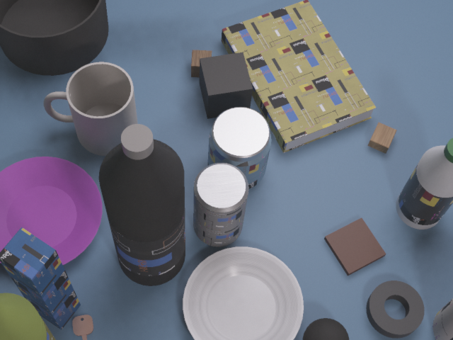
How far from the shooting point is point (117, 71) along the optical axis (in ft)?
3.229

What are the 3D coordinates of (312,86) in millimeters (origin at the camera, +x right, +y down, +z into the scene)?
(124, -120, 1064)

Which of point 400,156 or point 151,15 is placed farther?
point 151,15

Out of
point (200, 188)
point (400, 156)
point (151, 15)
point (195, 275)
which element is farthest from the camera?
point (151, 15)

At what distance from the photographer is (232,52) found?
109.6 cm

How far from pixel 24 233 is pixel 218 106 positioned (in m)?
0.374

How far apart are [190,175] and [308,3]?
1.090 feet

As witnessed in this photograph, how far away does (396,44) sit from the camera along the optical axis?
3.744 ft

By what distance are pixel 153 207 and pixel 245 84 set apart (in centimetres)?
33.5

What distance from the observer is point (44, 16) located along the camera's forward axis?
113.0 cm

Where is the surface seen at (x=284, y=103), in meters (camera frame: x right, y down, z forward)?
(0.082, -0.094, 1.049)

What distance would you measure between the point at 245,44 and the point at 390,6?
258 mm

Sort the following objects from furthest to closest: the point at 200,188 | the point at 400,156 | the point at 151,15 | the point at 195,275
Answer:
the point at 151,15 > the point at 400,156 > the point at 195,275 > the point at 200,188

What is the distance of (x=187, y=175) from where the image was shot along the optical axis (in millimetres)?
1024

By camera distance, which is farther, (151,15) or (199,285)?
(151,15)

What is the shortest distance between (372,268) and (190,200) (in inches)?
10.19

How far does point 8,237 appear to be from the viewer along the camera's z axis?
96.4cm

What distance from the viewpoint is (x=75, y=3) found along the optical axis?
1143mm

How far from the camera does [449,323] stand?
0.879 meters

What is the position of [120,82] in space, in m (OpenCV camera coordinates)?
(-0.144, -0.119, 1.005)

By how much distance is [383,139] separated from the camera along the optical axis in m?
1.044

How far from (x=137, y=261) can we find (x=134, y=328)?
0.350 ft

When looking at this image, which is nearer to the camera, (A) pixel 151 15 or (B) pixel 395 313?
(B) pixel 395 313
